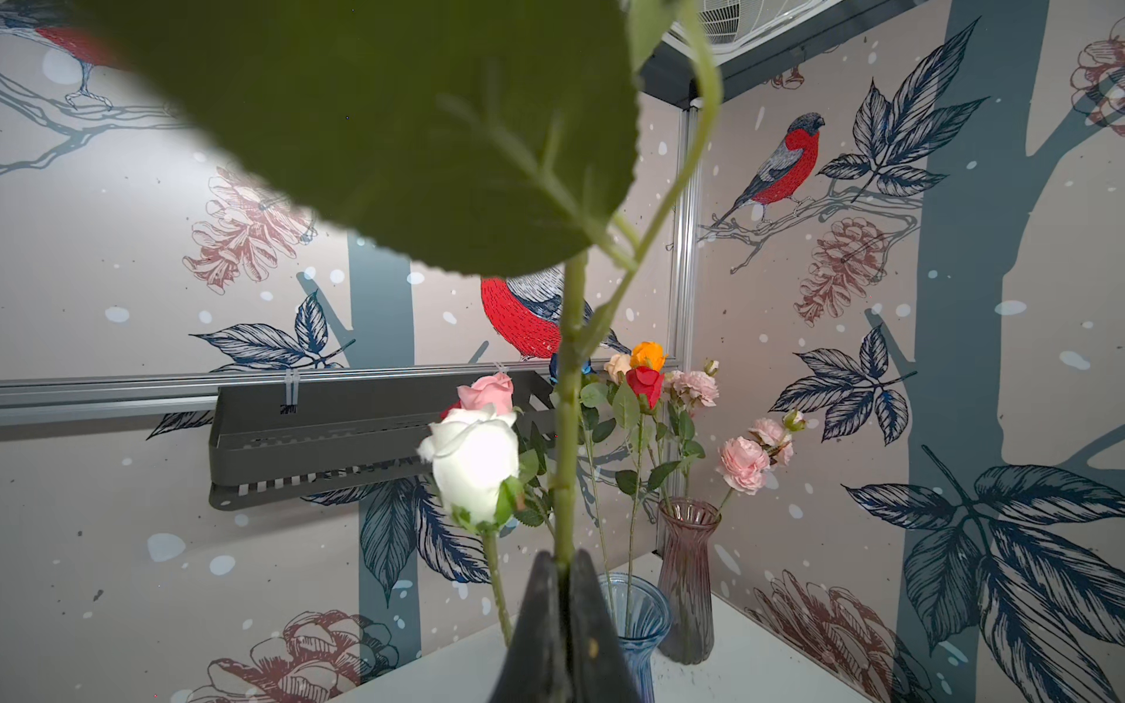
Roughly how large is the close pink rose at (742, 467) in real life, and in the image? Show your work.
Real size ≈ 6.8 cm
Opposite edges: (737, 489), (749, 440)
Apparent size = √((749 - 737)² + (489 - 440)²) = 50 px
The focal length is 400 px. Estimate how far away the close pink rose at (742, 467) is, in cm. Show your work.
Depth = focal length × real size / apparent size = 400 × 6.8 / 50 = 54.4 cm
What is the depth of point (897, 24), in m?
0.57
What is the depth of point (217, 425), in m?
0.40
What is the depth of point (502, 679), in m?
0.06
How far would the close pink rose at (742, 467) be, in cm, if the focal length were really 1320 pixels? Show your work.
Depth = focal length × real size / apparent size = 1320 × 6.8 / 50 = 179.5 cm
